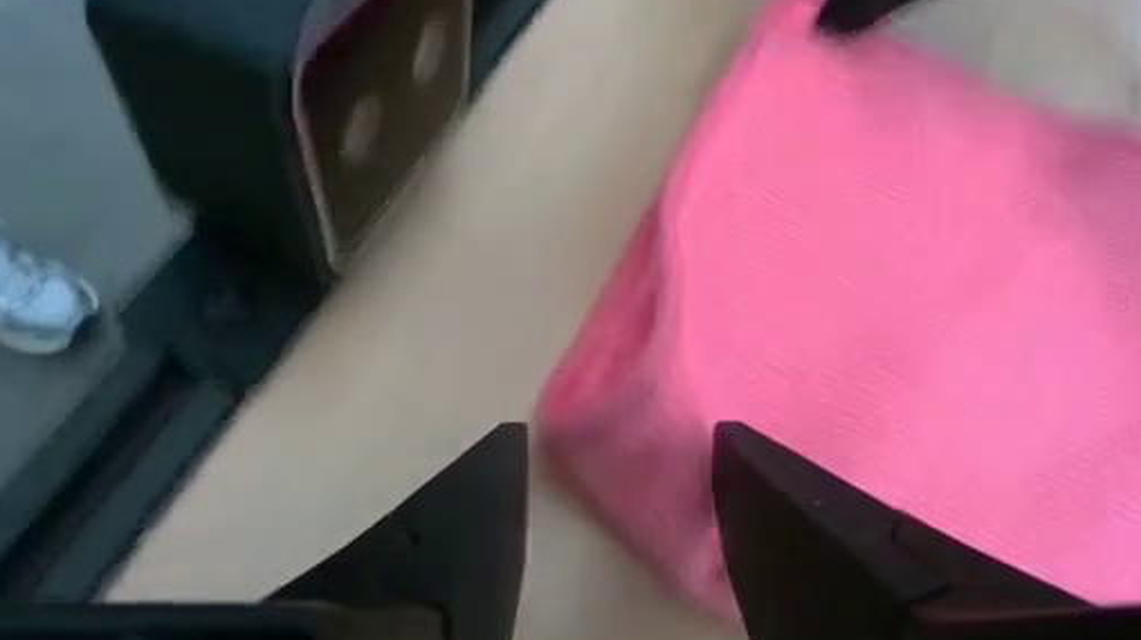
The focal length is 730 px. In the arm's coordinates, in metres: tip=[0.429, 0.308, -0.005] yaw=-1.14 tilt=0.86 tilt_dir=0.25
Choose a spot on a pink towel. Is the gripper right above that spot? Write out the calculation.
Pink towel: at (951, 279)
Where the gripper would land: (631, 452)
Error right in the image ≈ 0.068 m
Error up in the image ≈ 0.041 m
Image right, in the arm's axes = (cos(yaw), sin(yaw)) = (cos(-1.14), sin(-1.14)) = (0.418, -0.909)
Image up, in the arm's axes = (-sin(yaw), cos(yaw)) = (0.909, 0.418)
Move = error right · image right + error up · image up = 0.068 · (0.418, -0.909) + 0.041 · (0.909, 0.418) = (0.066, -0.045) m
New position = tip + move = (0.429, 0.308) + (0.066, -0.045) = (0.495, 0.263) m
Length of the move = √(0.066² + (-0.045)²) = 0.080 m
Lined up (within 0.02 m)? 0.080 ≥ 0.02, so no
